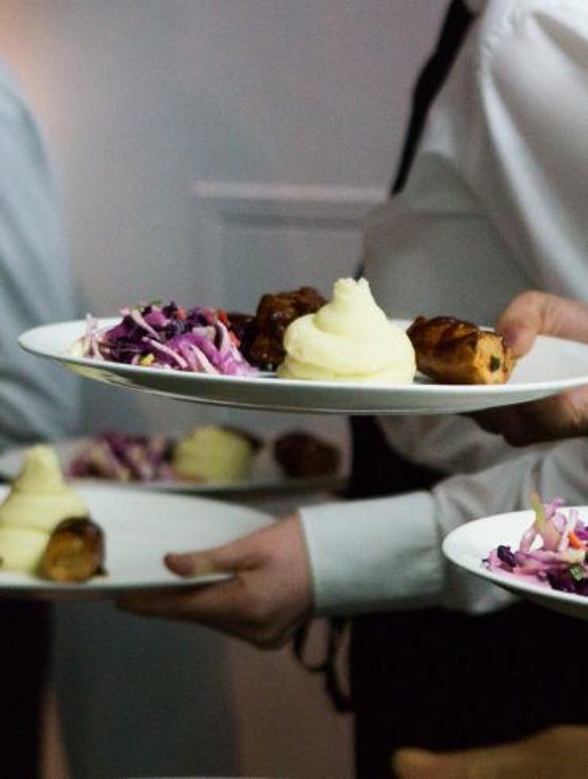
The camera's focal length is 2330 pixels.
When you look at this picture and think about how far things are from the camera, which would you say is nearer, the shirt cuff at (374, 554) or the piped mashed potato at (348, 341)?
The piped mashed potato.
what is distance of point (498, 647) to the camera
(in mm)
1534 mm.
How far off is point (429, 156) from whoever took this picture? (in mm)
1350 mm.
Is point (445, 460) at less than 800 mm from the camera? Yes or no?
No.
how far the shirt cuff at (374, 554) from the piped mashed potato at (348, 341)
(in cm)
39.0 cm.
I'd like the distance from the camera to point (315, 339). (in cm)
107.1 cm.
